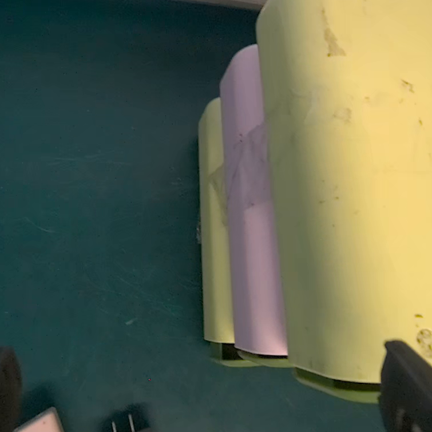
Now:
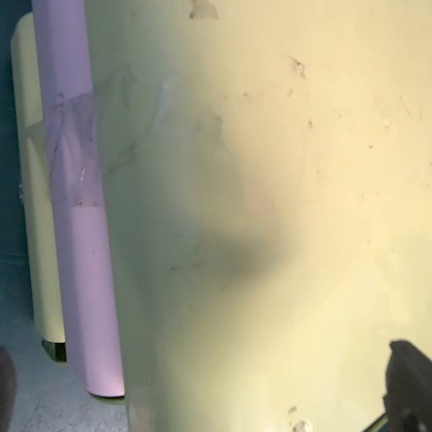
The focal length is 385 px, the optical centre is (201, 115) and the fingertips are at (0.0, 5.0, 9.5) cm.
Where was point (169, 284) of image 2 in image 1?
[318, 213]
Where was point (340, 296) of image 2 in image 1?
out of view
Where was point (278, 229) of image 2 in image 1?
[397, 183]
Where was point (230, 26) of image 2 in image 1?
[354, 59]
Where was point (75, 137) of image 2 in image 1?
[250, 159]
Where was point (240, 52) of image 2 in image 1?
[361, 68]
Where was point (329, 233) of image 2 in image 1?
out of view
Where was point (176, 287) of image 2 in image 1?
[323, 214]
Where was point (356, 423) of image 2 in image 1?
out of view
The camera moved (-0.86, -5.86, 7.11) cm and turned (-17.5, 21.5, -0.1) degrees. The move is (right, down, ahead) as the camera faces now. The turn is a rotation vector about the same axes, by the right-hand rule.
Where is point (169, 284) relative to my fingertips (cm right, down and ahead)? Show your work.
In image 1: (318, 213)
Lens distortion: small
Without the rotation = (318, 213) rotated by (17.5, -21.5, 0.1) degrees = (168, 91)
Disparity in y = 91 - 284 = -193 px
Pixels from centre = 91 - 115 = -24 px
Depth = (focal length * move down - pixels from centre * move ahead) / disparity = (385 * (-5.86) - (-24) * 7.11) / (-193) = (-2256.1 - (-170.64)) / (-193) = -2085.46 / (-193) = 10.8 cm
Right of the camera ~ -0.9 cm
Down from the camera ~ 4.4 cm
Offset = (right, down, depth) - fingertips = (-0.9, 4.4, 10.8) - (0.0, 5.0, 9.5) = (-0.9, -0.6, 1.3) cm
Between the fingers? maybe
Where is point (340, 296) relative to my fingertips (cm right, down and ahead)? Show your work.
In image 1: out of view, so can't triangulate
Estimated depth ~ 13.1 cm
Right of the camera ~ 4.8 cm
Down from the camera ~ 5.8 cm
Offset = (right, down, depth) - fingertips = (4.8, 5.8, 13.1) - (0.0, 5.0, 9.5) = (4.8, 0.8, 3.6) cm
Between the fingers? no
